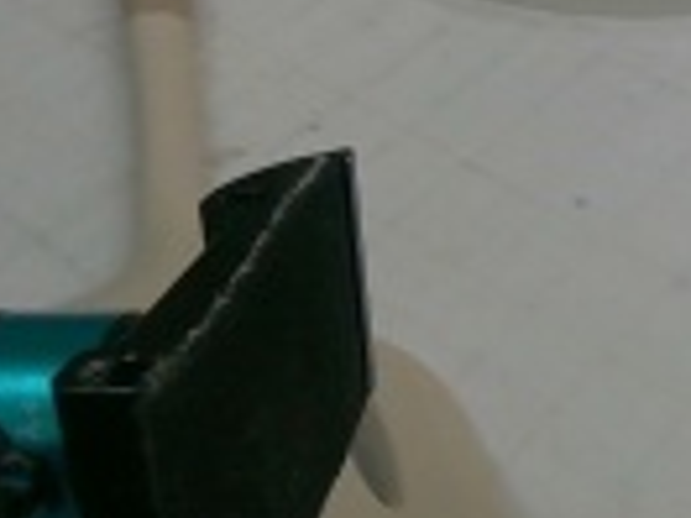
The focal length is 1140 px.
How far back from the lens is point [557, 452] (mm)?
About 201 millimeters
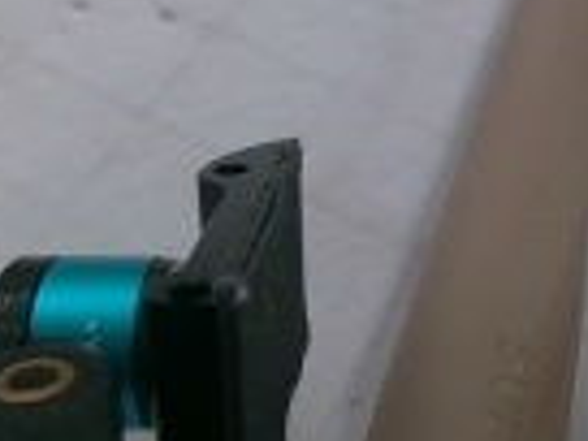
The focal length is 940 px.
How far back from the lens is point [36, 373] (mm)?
About 73 millimeters
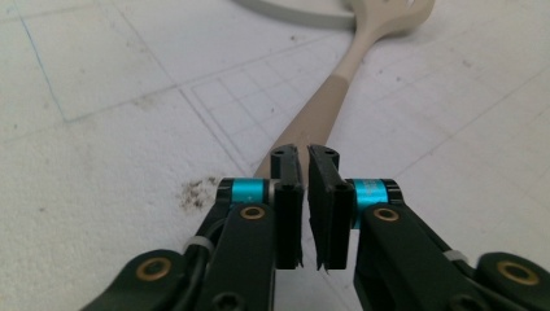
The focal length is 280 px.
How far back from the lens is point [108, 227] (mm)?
About 120 millimeters
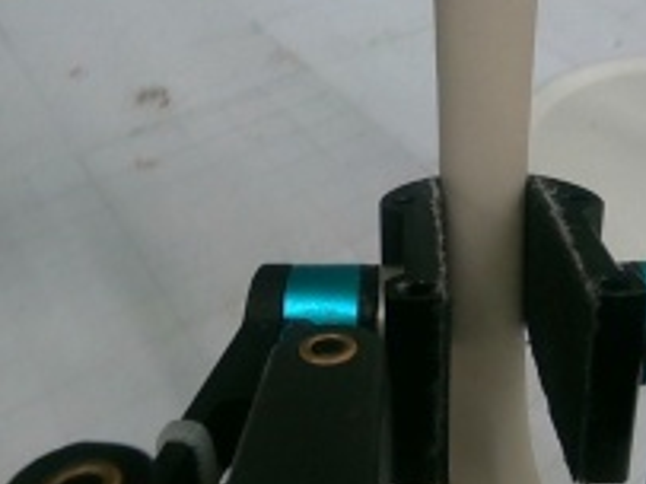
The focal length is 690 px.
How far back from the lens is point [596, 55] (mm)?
About 376 millimeters
